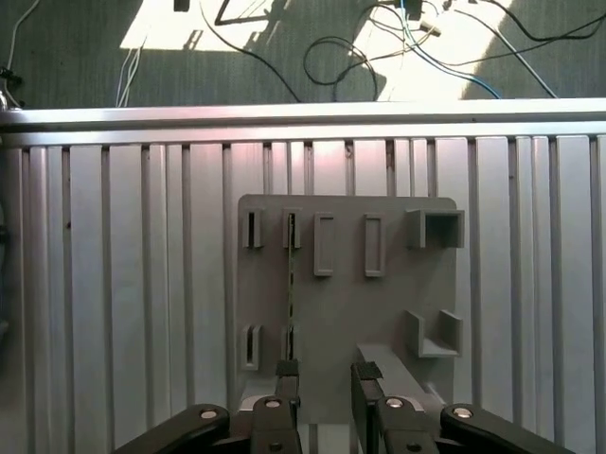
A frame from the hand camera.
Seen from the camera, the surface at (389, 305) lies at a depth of 354 mm.
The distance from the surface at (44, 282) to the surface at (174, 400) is 172 mm.
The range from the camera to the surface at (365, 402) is 118 mm.
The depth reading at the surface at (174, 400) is 362 mm.
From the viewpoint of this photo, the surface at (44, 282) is 364 mm away.
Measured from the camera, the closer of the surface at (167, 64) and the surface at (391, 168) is the surface at (391, 168).
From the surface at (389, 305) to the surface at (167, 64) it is 1165 mm.
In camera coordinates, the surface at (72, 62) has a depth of 1211 mm.
